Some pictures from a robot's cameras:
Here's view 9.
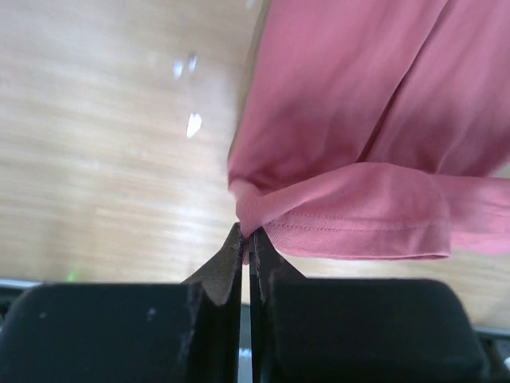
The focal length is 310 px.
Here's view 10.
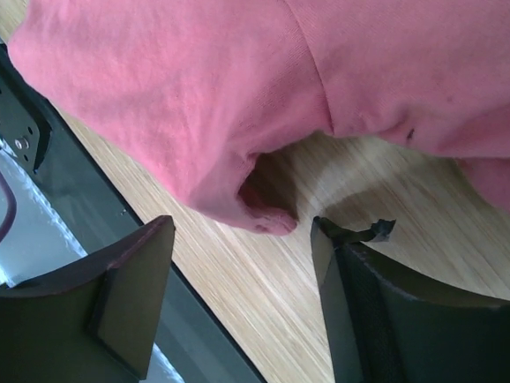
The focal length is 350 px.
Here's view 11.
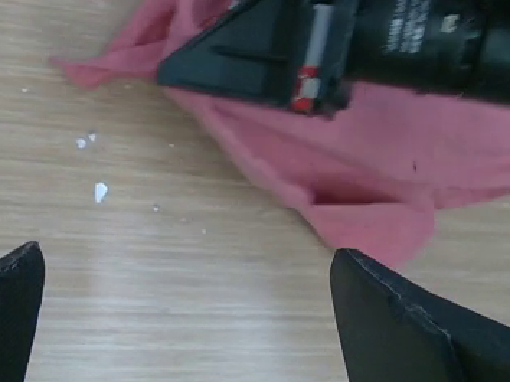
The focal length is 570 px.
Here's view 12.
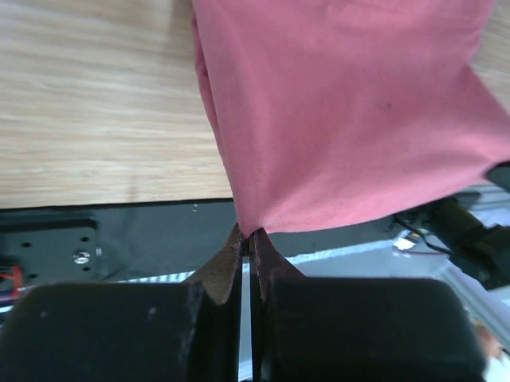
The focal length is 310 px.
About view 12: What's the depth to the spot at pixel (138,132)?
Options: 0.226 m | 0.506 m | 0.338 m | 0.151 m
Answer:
0.226 m
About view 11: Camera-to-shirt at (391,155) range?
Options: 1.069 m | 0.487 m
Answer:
0.487 m
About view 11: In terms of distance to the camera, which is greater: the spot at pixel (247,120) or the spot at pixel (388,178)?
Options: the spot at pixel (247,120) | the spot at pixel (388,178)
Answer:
the spot at pixel (388,178)
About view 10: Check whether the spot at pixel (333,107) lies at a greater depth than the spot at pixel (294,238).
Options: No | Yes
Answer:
No
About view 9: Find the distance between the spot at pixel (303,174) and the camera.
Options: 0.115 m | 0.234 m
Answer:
0.234 m
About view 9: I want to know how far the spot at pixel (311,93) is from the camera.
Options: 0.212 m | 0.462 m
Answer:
0.212 m
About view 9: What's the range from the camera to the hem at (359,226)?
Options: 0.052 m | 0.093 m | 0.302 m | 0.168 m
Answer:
0.168 m
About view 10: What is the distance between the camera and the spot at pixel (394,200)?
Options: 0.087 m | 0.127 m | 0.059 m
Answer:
0.127 m
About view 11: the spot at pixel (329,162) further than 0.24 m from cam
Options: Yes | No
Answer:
Yes
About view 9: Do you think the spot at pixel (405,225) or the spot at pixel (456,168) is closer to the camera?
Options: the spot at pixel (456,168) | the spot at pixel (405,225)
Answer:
the spot at pixel (405,225)
